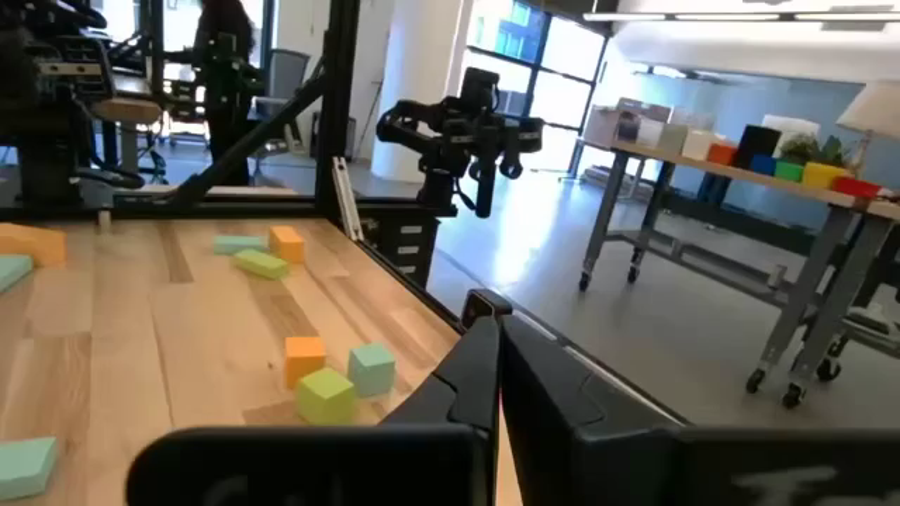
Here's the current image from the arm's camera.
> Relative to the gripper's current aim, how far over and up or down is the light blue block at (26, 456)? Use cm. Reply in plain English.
Just 24.8 cm left and 13.4 cm down.
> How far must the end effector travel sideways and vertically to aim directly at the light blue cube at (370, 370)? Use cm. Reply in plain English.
Move 7.9 cm left and 15.7 cm down to align with the light blue cube at (370, 370).
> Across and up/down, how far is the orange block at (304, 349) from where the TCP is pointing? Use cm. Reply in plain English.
Approximately 13.3 cm left and 14.1 cm down.
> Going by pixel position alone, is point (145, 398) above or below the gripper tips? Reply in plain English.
In the photo, point (145, 398) is below the gripper tips.
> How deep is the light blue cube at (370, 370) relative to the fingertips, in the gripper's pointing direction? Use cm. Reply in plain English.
About 22.0 cm, forward only.
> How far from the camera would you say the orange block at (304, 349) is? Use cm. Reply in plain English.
It's roughly 37.0 cm from the lens.
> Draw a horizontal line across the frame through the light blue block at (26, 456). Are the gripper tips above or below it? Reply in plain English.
The gripper tips appear above the light blue block at (26, 456) in the frame.
